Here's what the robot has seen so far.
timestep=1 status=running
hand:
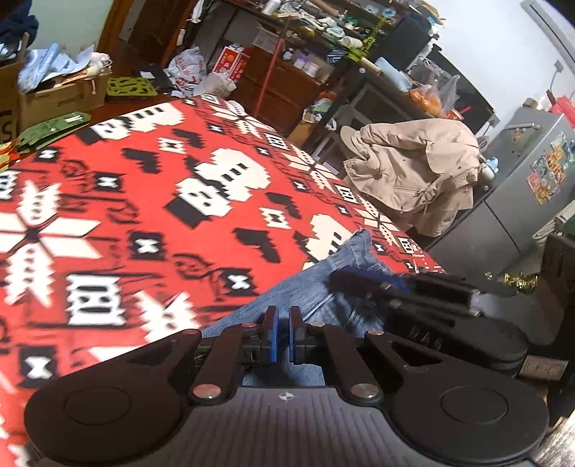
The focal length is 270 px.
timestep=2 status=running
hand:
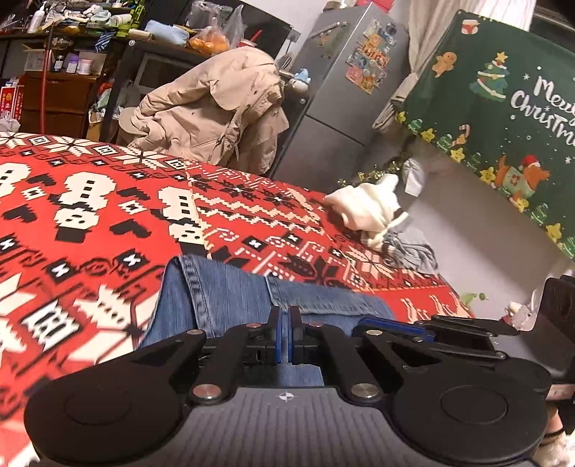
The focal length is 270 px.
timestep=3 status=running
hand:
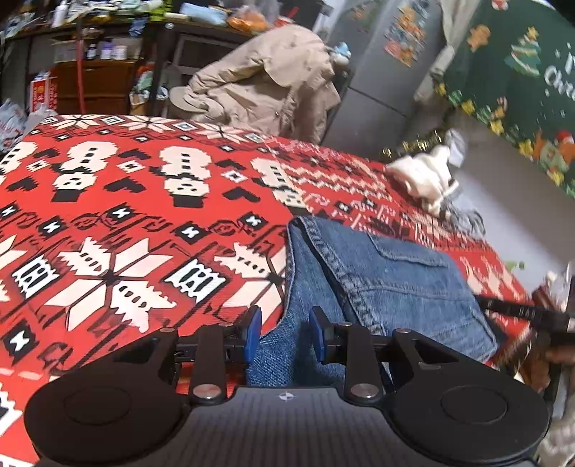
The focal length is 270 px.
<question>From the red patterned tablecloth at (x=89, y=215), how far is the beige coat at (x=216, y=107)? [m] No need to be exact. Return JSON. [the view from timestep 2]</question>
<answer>{"answer_m": 0.65}</answer>
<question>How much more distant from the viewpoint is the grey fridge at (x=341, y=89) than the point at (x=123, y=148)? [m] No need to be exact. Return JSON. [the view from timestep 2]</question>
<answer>{"answer_m": 0.88}</answer>
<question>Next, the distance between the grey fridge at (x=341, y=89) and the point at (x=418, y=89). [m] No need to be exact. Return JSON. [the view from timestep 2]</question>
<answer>{"answer_m": 0.42}</answer>
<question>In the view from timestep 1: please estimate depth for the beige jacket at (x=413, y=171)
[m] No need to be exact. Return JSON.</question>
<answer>{"answer_m": 0.83}</answer>
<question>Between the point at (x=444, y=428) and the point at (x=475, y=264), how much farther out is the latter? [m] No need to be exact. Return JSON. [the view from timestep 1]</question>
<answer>{"answer_m": 1.29}</answer>
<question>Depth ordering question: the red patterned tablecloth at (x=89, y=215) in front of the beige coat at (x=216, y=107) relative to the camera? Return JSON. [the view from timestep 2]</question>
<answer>{"answer": true}</answer>
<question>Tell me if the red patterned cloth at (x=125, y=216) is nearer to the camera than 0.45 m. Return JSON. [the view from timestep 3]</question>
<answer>{"answer": true}</answer>
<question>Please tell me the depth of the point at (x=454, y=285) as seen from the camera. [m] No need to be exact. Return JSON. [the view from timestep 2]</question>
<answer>{"answer_m": 1.09}</answer>
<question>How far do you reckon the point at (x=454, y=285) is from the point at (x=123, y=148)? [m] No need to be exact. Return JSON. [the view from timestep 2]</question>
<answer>{"answer_m": 1.34}</answer>
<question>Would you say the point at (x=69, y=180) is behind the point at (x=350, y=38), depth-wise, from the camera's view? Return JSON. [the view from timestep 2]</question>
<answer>{"answer": false}</answer>
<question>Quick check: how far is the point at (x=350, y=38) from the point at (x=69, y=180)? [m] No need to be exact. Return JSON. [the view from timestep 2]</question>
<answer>{"answer_m": 1.44}</answer>
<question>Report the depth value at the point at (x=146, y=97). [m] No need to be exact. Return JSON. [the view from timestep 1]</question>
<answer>{"answer_m": 1.15}</answer>
